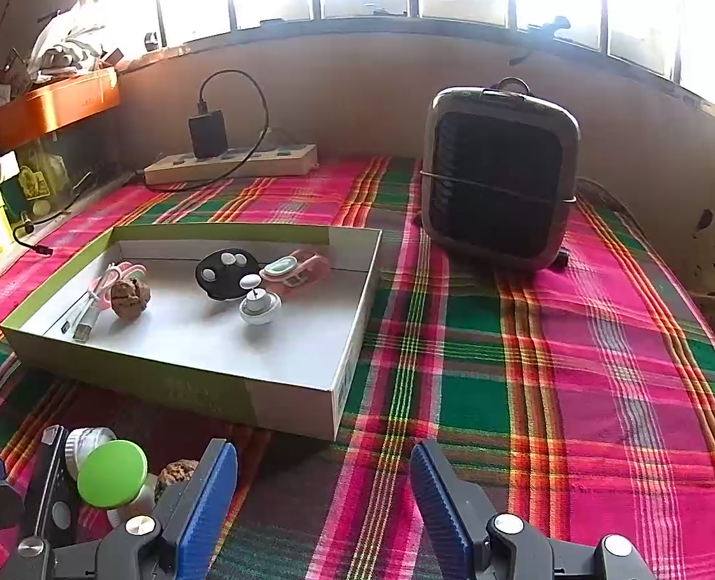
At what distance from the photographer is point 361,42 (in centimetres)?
49.4

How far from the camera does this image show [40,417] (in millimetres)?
172

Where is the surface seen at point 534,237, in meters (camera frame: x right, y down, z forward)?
(0.131, -0.042, 0.269)

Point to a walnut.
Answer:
(180, 474)

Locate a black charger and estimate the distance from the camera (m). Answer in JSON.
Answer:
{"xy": [208, 134], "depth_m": 0.509}

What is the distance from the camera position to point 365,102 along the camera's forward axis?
54.4 centimetres

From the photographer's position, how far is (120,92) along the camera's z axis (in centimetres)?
56.5

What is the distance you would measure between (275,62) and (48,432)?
0.580 meters

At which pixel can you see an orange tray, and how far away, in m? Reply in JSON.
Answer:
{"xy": [49, 105], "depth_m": 0.407}

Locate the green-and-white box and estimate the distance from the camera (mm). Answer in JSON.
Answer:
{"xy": [170, 375], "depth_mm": 167}

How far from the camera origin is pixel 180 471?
13.2 cm

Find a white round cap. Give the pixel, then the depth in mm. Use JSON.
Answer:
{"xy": [86, 447], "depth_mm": 132}

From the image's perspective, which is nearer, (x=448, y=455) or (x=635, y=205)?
(x=448, y=455)

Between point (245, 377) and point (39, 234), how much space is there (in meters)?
0.519

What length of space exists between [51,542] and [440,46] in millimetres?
638

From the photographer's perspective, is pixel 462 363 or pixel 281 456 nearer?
pixel 281 456

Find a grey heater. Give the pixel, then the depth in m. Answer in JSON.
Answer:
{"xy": [498, 172], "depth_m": 0.261}

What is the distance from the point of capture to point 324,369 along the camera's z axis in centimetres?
20.8

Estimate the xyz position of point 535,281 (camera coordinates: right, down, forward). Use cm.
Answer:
(14.0, -1.0, 28.6)

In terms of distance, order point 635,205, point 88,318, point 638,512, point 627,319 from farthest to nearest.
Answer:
point 635,205 → point 627,319 → point 88,318 → point 638,512

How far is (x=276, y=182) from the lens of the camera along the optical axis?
0.476 metres

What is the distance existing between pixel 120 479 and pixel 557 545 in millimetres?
148

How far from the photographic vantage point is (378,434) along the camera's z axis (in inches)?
6.88
